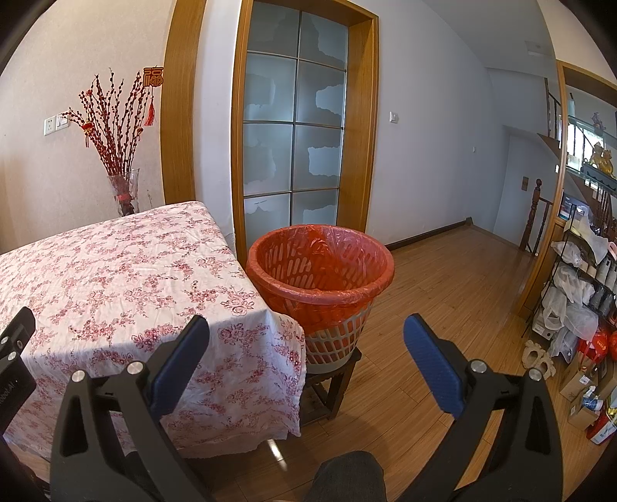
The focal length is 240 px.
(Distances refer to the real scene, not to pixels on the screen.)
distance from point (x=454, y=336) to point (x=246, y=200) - 1.7 meters
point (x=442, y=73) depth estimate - 1.7 meters
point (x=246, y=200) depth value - 1.6 meters
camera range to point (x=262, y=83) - 1.3 meters
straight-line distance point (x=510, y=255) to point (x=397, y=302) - 2.4 meters
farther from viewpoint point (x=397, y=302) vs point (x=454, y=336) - Point (x=397, y=302)
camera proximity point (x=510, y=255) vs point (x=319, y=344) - Point (x=319, y=344)
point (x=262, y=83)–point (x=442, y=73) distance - 2.0 meters
